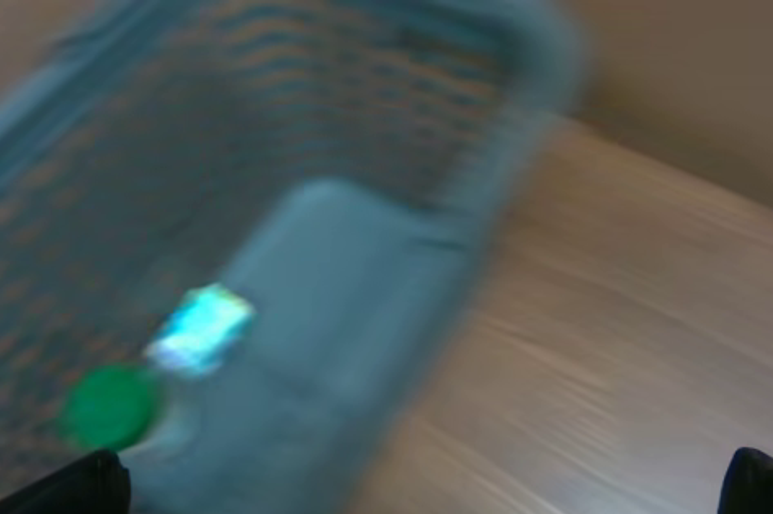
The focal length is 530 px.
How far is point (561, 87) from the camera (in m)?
0.262
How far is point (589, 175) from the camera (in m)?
0.588
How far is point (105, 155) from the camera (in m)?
0.361
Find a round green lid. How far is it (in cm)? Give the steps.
Pixel: (111, 408)
Opposite edges: (64, 407), (159, 407)
Apparent size = 159 - 64 = 95 px
Actual size ≈ 6.9 cm
Depth = focal length · actual size / apparent size = 530 · 6.9 / 95 = 38.5 cm
